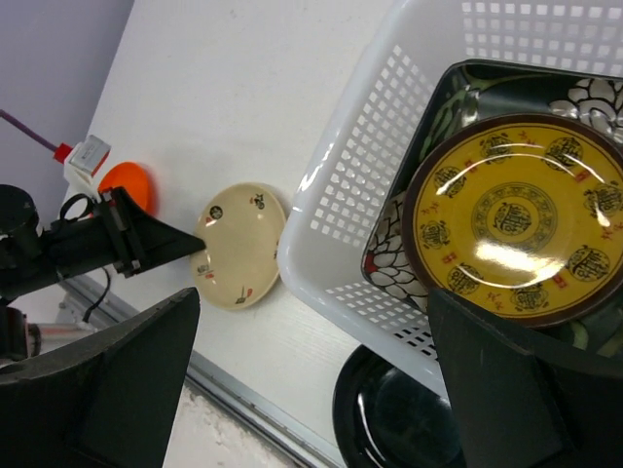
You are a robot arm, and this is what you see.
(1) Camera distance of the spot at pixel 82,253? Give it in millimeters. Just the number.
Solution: 394
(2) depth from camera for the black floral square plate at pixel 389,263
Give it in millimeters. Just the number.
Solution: 298
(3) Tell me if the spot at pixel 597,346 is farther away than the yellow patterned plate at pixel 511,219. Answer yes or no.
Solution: no
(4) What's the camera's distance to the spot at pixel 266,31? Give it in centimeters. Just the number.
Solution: 51.9
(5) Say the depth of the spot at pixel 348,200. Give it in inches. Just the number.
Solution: 12.9
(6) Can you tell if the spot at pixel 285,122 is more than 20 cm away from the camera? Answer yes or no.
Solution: yes
